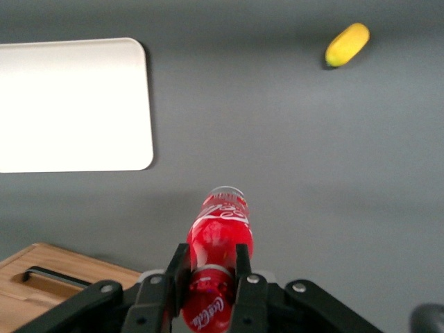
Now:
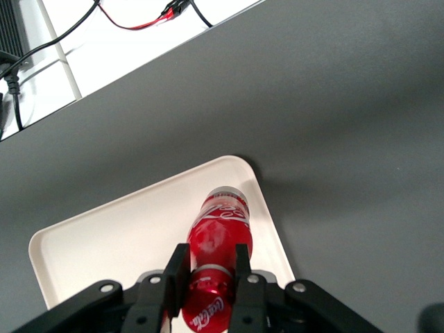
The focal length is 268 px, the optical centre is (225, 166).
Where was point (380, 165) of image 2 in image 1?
[217, 78]
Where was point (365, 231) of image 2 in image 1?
[197, 114]
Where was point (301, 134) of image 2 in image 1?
[180, 44]
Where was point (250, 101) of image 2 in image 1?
[156, 10]
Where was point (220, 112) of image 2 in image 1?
[135, 10]
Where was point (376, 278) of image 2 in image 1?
[194, 142]
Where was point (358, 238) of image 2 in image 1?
[191, 117]
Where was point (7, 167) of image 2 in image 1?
out of view
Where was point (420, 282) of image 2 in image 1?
[215, 150]
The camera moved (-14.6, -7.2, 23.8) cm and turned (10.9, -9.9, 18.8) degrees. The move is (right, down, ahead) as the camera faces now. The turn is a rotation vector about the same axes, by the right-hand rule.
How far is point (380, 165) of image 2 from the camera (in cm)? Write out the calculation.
In image 1: (217, 78)
Lens distortion: small
Without the rotation = (217, 78) rotated by (-10.9, 9.9, -18.8) degrees = (243, 130)
Shift in x = 243 − 380 = -137 px
Pixels from centre = 243 − 225 = 18 px
Depth = (focal length × move right − pixels from centre × move ahead) ÷ shift = (268 × (-14.6) − 18 × 23.8) ÷ (-137) = (-3912.8 − 428.4) ÷ (-137) = -4341.2 ÷ (-137) = 31.7 cm
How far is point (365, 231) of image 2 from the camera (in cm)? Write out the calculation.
In image 1: (197, 114)
Lens distortion: small
Without the rotation = (197, 114) rotated by (-10.9, 9.9, -18.8) degrees = (236, 169)
Shift in x = 236 − 365 = -129 px
Pixels from centre = 236 − 225 = 11 px
Depth = (focal length × move right − pixels from centre × move ahead) ÷ shift = (268 × (-14.6) − 11 × 23.8) ÷ (-129) = (-3912.8 − 261.8) ÷ (-129) = -4174.6 ÷ (-129) = 32.4 cm
